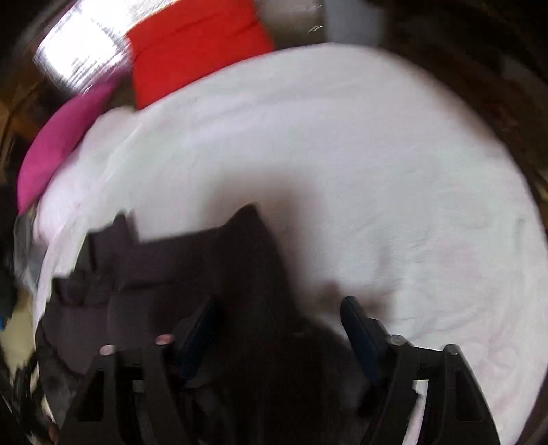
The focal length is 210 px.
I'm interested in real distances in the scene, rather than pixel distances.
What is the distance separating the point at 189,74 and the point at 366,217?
546 millimetres

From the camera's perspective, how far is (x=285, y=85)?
0.25 meters

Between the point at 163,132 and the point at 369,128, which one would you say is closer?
the point at 369,128

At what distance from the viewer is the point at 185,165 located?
22.9cm

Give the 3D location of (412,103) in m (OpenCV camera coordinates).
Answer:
(0.181, -0.183, 0.192)

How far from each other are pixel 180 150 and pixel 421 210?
0.29 meters

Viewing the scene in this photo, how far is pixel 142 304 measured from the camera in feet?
0.51

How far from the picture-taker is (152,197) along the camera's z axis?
22.9 cm

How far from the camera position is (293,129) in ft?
0.69

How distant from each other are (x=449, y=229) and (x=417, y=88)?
0.24 meters

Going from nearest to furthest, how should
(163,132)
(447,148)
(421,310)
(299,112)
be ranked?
(421,310) < (447,148) < (299,112) < (163,132)

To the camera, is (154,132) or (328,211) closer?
(328,211)

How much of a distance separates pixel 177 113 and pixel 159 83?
26.3 centimetres

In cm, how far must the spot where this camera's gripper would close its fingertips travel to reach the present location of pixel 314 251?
5.1

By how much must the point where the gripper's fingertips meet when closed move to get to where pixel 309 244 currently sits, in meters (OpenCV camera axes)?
(0.024, -0.033, 0.035)

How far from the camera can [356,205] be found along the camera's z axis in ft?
0.54

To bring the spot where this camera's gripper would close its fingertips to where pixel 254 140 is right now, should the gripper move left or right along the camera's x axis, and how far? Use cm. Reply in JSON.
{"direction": "left", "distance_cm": 2.5}

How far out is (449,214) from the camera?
13.9cm

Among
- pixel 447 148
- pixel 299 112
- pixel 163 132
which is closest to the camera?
pixel 447 148

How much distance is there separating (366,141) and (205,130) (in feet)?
0.67

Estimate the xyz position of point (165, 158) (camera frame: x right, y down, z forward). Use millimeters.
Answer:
(-155, -114, 249)

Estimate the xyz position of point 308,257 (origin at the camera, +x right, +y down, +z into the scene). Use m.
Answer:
(0.025, 0.013, 0.161)

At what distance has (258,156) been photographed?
8.08 inches

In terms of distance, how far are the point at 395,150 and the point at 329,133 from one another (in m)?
0.07

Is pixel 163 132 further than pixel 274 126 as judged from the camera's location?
Yes

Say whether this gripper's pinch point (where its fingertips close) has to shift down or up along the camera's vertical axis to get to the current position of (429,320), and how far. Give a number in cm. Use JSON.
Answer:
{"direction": "down", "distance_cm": 2.4}

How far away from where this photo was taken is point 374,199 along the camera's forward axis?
162mm
